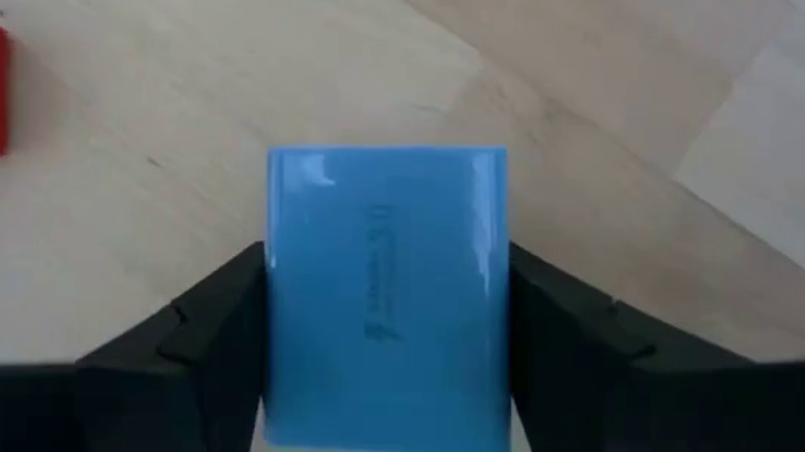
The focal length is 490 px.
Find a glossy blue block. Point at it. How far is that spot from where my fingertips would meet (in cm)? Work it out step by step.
Where the fingertips would meet: pixel (385, 265), depth ~ 10.9 cm
Glossy blue block: pixel (387, 237), depth ~ 8.8 cm
Forward = object depth - fingertip depth = 8.8 - 10.9 = -2.1 cm
Right of the fingertips ~ -0.2 cm
Down from the fingertips ~ -0.9 cm
Straight-line distance = sqrt(forward**2 + right**2 + down**2) = sqrt((-2.1)**2 + (-0.2)**2 + (-0.9)**2) = 2.3 cm
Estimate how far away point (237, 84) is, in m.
0.11
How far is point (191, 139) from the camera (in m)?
0.11
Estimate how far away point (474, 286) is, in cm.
8.6
